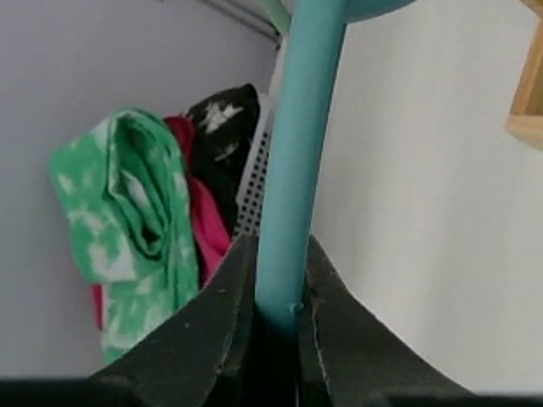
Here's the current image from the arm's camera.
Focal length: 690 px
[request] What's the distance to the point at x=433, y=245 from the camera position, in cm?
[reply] 67.8
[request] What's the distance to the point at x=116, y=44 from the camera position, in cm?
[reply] 99.4
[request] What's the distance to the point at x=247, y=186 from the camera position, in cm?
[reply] 80.7
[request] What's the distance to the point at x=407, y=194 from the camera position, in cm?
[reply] 73.1
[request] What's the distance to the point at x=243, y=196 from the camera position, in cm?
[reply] 80.4
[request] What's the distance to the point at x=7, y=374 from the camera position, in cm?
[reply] 92.2
